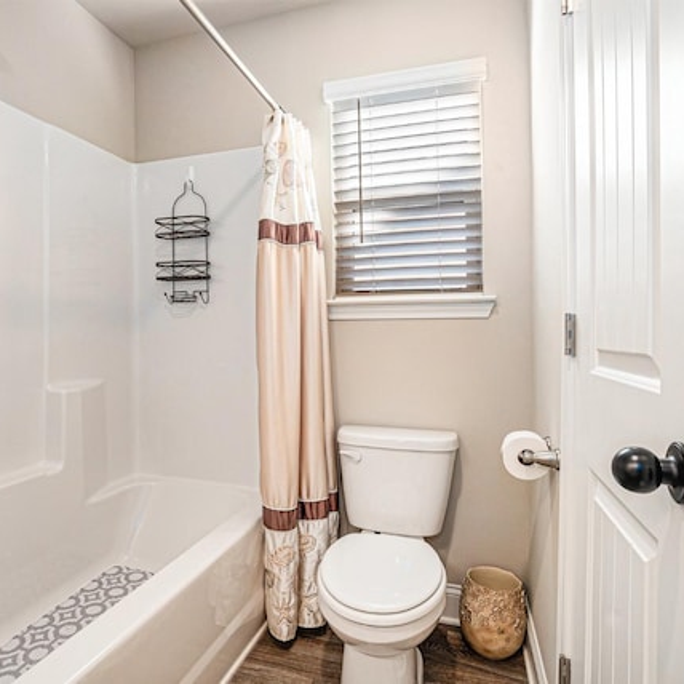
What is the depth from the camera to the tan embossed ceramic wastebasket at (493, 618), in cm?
166.4
